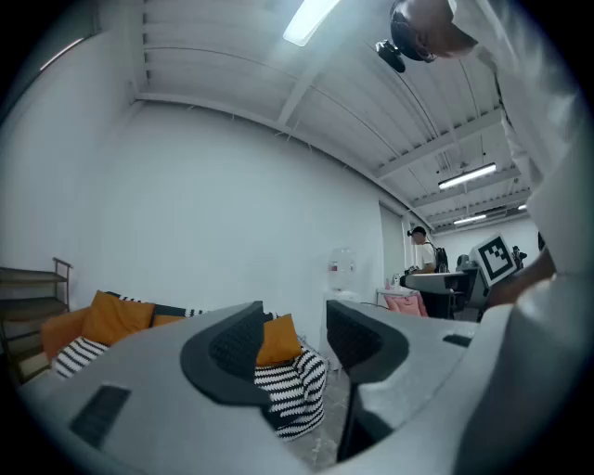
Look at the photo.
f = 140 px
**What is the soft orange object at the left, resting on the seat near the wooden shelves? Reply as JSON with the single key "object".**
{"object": "pillow"}

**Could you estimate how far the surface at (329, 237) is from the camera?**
roughly 1.69 m

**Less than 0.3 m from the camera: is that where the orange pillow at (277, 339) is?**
no

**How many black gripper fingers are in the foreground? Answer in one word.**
Two

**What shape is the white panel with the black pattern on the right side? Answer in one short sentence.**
The panel is square.

